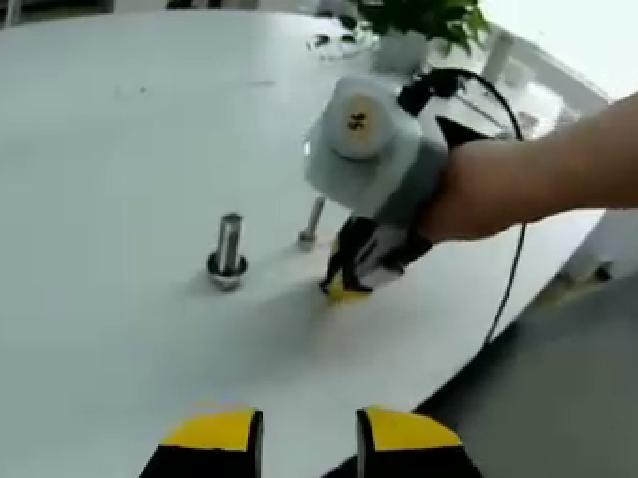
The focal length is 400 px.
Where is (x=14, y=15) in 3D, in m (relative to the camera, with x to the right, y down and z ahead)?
(-2.856, -2.117, 2.475)

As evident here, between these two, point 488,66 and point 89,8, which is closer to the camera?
point 488,66

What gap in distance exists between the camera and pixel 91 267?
31.1 centimetres

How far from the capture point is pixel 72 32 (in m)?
0.754

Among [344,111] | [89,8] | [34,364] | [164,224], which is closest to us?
[344,111]

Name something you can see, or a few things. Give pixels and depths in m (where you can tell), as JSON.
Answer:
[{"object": "stud", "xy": [227, 246], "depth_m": 0.311}, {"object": "black cable", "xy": [513, 272]}, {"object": "potted plant", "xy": [419, 6], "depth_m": 0.869}]

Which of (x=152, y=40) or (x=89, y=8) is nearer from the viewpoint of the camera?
(x=152, y=40)

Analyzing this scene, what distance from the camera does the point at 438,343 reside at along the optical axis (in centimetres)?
35.1

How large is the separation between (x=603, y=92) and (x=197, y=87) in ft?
9.219

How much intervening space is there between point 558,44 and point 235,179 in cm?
292.0

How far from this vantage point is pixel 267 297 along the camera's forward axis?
0.342 metres

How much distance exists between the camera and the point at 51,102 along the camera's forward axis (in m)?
0.494

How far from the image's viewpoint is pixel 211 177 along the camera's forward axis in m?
0.447

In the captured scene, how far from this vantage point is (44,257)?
30.0cm

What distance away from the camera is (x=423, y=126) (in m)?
0.223

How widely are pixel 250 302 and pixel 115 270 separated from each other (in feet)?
0.406

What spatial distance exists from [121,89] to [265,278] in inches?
17.73

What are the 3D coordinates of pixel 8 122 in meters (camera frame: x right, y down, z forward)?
(-0.451, -0.170, 0.431)
